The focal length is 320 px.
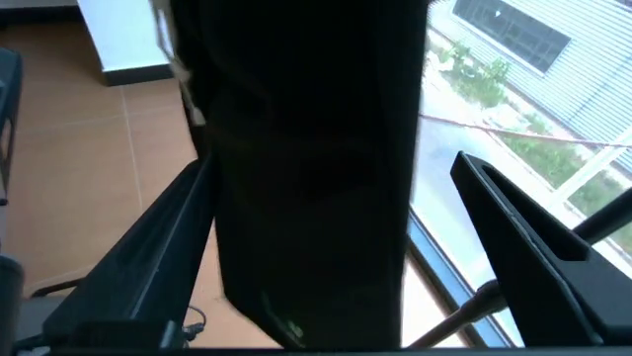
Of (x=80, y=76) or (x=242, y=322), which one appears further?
(x=80, y=76)

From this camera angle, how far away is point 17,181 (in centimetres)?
125.3

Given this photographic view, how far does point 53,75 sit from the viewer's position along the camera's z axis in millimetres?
1675

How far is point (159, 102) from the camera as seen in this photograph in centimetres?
166.4

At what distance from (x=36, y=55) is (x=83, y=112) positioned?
0.584 m

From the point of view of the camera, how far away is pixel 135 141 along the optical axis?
1476 mm

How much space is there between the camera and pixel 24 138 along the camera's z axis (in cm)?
138.6

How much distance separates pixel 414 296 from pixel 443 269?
6.76 inches

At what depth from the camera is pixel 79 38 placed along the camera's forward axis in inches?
75.75

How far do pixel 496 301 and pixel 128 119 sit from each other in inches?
66.54

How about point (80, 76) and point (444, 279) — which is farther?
point (80, 76)

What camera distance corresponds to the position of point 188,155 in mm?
1462

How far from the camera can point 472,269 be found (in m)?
1.218

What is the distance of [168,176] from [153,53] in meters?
0.766

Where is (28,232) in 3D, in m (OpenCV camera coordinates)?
(-1.026, 0.199, 1.133)

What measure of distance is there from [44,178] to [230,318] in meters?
0.967

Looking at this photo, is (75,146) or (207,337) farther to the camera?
(75,146)

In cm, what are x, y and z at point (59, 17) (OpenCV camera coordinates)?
(-157.1, -99.0, 195.4)

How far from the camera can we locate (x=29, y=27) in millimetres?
1903

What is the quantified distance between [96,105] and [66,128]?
0.189m

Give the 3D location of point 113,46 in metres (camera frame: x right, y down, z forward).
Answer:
(-1.008, -0.656, 1.590)
